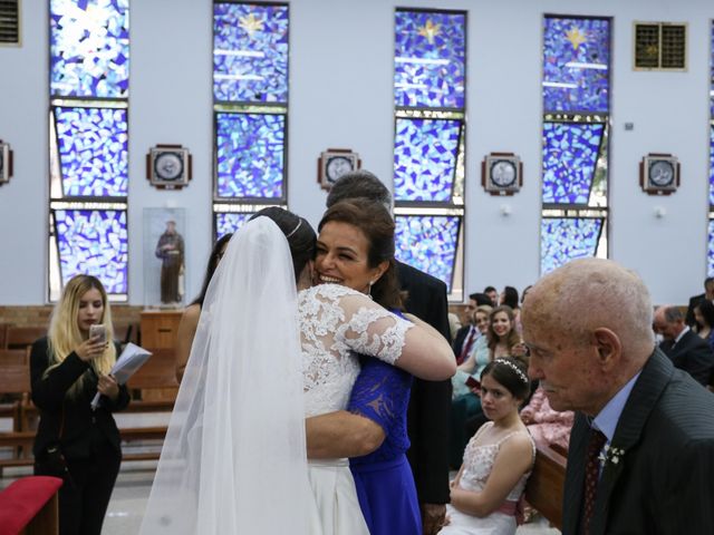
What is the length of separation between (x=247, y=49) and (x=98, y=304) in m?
10.9

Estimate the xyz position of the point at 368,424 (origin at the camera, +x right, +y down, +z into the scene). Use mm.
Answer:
(26, 347, 2102)

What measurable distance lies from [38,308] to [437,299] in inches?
462

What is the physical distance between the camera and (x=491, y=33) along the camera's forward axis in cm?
1492

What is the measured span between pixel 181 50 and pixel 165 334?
4.33 metres

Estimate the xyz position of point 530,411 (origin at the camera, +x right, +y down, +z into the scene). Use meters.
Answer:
(1.13, 0.94, 6.20)

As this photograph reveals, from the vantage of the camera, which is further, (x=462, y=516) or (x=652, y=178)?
(x=652, y=178)

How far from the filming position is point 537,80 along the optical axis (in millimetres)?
15039

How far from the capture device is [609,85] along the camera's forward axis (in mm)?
15352

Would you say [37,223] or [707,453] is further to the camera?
[37,223]

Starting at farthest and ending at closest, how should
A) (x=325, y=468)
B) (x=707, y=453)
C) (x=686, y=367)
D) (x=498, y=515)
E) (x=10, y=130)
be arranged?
1. (x=10, y=130)
2. (x=686, y=367)
3. (x=498, y=515)
4. (x=325, y=468)
5. (x=707, y=453)

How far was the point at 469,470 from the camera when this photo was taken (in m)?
4.11

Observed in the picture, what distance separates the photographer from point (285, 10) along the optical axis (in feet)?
47.8

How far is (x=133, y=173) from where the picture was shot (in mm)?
14016

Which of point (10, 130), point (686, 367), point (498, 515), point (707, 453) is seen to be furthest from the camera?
point (10, 130)

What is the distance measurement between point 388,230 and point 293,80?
12523 millimetres

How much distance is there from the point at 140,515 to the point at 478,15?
430 inches

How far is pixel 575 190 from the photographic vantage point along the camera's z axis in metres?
15.4

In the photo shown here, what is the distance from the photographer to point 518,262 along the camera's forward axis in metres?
15.0

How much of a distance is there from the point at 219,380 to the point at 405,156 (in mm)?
13033

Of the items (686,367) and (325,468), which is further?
(686,367)

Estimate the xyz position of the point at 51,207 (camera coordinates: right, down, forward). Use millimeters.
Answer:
(-4499, -880, 13984)

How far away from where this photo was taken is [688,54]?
15367mm
